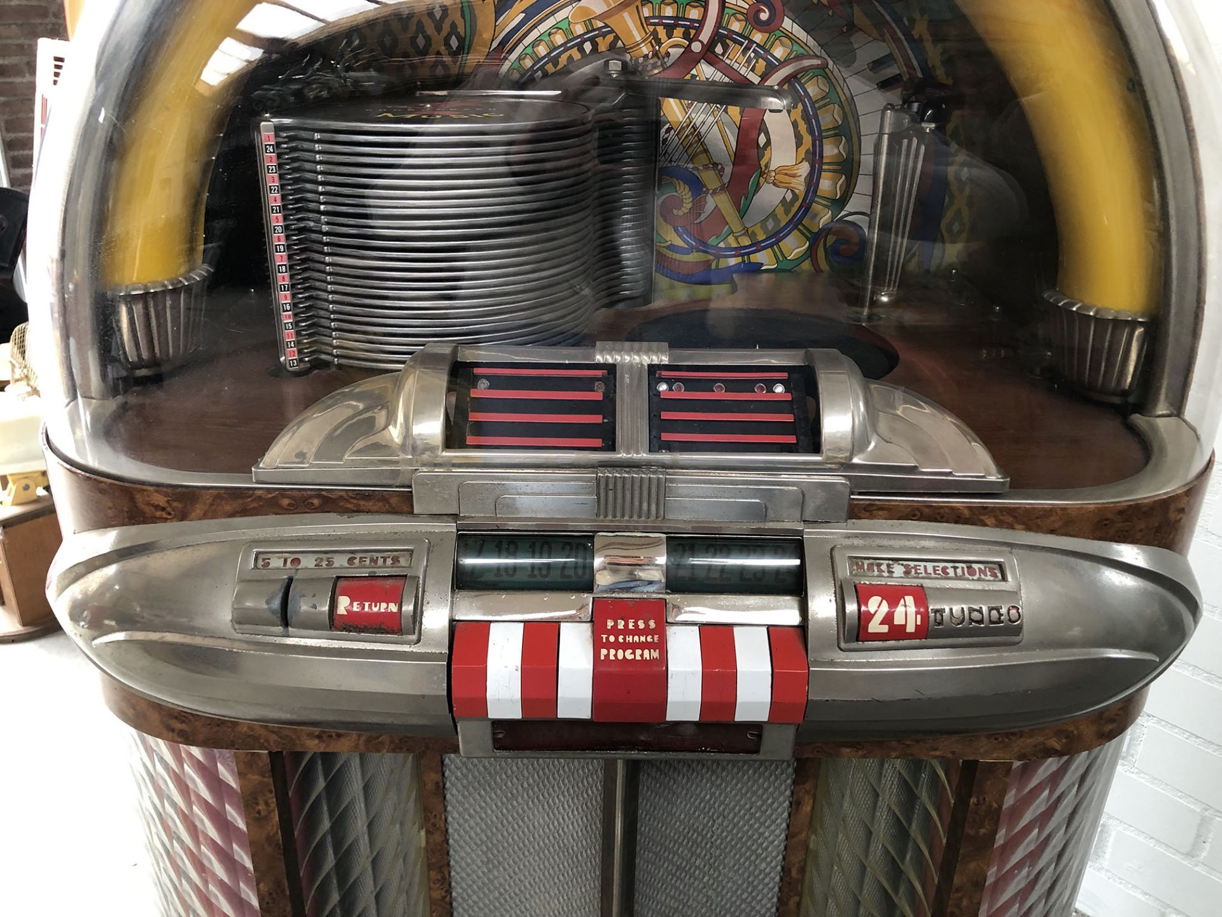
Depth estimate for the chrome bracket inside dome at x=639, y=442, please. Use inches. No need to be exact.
40in
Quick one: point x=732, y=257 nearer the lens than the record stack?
nope
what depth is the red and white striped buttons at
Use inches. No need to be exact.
38in
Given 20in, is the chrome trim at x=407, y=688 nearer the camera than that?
nope
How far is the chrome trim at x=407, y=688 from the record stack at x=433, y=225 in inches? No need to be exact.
14in
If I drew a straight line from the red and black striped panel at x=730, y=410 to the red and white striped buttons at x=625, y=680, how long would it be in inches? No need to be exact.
8in
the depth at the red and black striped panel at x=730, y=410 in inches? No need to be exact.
41in
